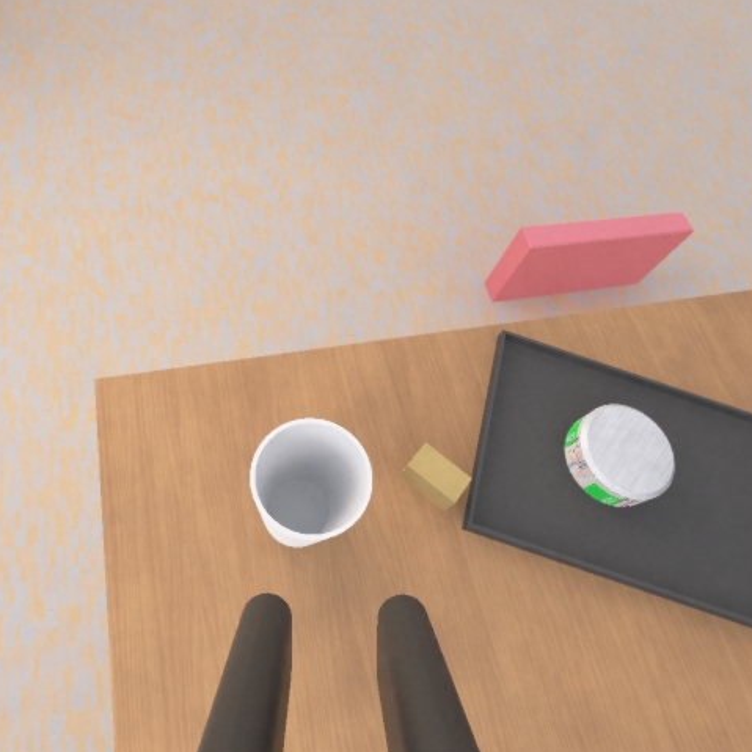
(1) Ignoring left-right and up-down, how far ahead of the fingers along the tool axis is the cup?
Solution: approx. 34.5 centimeters
(2) need to line the fingers up with the can, which way, left or right?
Solution: right
(3) Does reaching the block mean moving the hand left or right?
Solution: right
